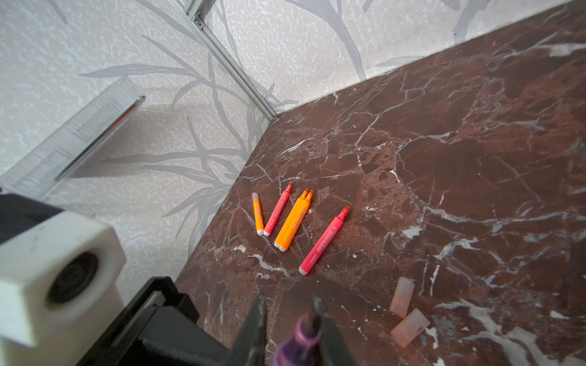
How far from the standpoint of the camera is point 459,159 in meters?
0.270

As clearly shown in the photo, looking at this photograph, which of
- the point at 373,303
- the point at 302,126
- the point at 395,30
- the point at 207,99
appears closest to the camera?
the point at 373,303

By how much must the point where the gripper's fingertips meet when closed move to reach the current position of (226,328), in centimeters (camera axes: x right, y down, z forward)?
(-10.3, 18.6, 26.8)

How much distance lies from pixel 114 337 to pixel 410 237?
289 mm

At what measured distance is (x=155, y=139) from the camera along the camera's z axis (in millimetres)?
598

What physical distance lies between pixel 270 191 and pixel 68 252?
445mm

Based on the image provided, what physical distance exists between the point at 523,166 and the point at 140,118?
0.764m

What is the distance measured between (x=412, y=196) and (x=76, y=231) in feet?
1.067

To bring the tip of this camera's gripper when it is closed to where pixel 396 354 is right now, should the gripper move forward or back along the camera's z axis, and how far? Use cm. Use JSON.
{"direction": "forward", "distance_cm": 11.0}

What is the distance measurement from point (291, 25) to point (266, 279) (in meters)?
0.580

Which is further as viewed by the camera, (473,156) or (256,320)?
(473,156)

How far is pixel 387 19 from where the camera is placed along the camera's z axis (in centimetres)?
44.0

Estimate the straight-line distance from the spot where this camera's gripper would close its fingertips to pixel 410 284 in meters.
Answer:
0.193

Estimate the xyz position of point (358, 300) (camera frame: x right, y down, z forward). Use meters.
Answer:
(0.091, 0.134, 0.254)

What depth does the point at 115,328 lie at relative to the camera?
11.9cm

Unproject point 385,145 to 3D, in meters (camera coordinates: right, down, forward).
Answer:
(0.177, -0.066, 0.365)

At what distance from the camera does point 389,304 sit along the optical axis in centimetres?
23.2

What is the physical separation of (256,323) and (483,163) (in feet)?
1.031

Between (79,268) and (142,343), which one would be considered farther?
(142,343)

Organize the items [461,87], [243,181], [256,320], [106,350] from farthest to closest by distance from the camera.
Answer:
[243,181] → [461,87] → [106,350] → [256,320]

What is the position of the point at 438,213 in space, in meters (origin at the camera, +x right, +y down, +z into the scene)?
(0.187, 0.033, 0.251)

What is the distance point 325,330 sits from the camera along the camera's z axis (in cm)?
6.9

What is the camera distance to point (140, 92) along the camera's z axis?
485 mm

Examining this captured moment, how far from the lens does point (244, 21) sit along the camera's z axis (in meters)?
0.590

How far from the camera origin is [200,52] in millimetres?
673

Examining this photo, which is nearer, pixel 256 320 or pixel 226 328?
pixel 256 320

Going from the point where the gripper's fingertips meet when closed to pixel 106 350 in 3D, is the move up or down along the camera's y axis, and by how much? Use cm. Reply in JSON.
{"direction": "down", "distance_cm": 3.2}
